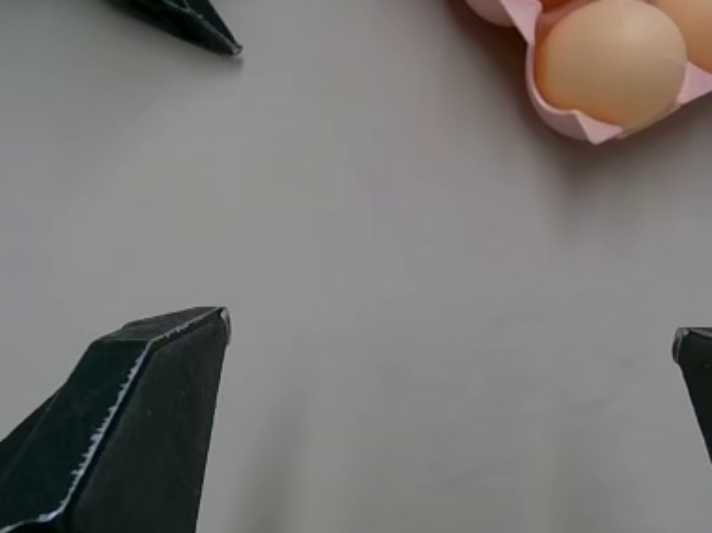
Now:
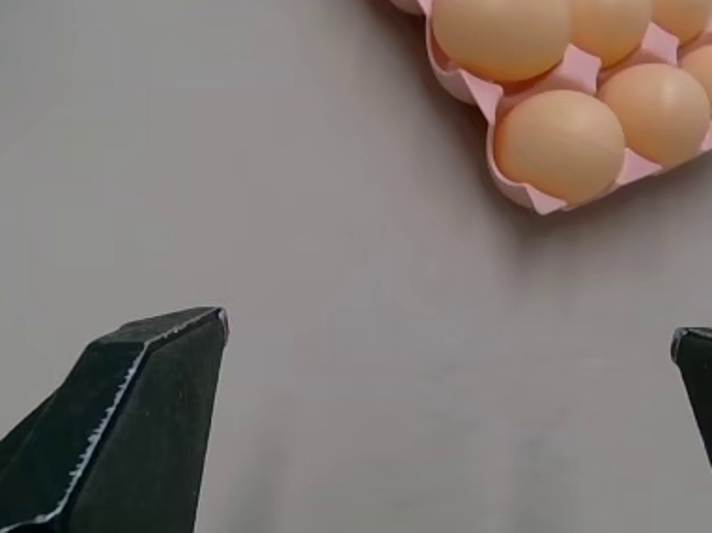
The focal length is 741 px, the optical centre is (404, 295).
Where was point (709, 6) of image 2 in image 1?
out of view
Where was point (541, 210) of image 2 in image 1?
[593, 139]
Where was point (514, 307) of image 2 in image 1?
[569, 250]
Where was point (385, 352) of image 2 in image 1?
[429, 310]
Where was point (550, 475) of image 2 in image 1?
[621, 436]
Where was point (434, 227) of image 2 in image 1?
[473, 166]
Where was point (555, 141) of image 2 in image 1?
[606, 58]
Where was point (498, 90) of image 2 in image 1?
[536, 6]
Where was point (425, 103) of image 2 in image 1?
[453, 29]
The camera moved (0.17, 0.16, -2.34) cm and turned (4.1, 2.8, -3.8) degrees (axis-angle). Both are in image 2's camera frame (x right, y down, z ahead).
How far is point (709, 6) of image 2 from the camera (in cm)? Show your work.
In image 1: out of view, so can't triangulate
Estimated depth ≈ 29.3 cm
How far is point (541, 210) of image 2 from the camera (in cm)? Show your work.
In image 1: (593, 139)
Lens distortion: small
With the camera's turn undone = (593, 139) rotated by (-4.1, -2.8, 3.8) degrees = (561, 206)
Parallax in x = 561 - 541 = 20 px
Pixels from centre = 561 - 404 = 157 px
Depth = (focal length * move right - pixels from centre * move ahead) / parallax = (741 * 0.17 - 157 * (-2.34)) / 20 = (125.97 - (-367.38)) / 20 = 493.35 / 20 = 24.7 cm
